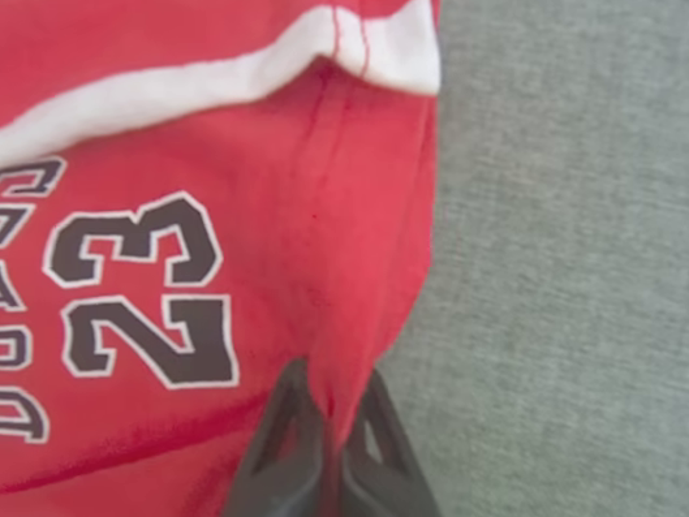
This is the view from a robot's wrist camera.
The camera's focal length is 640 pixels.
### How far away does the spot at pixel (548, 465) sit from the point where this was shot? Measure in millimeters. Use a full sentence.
The camera sees the spot at pixel (548, 465) at a depth of 117 mm.

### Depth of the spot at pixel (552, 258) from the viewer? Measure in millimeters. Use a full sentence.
In camera coordinates, the spot at pixel (552, 258) has a depth of 123 mm.

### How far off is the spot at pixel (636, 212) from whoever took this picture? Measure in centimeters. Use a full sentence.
In this image, the depth of the spot at pixel (636, 212) is roughly 12.4 cm.

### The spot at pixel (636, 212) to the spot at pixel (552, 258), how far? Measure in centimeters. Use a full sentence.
Measured in 3D, the distance from the spot at pixel (636, 212) to the spot at pixel (552, 258) is 1.7 cm.

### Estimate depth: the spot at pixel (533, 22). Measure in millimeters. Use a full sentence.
Measured from the camera, the spot at pixel (533, 22) is 132 mm away.

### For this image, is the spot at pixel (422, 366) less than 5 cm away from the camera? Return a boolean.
False

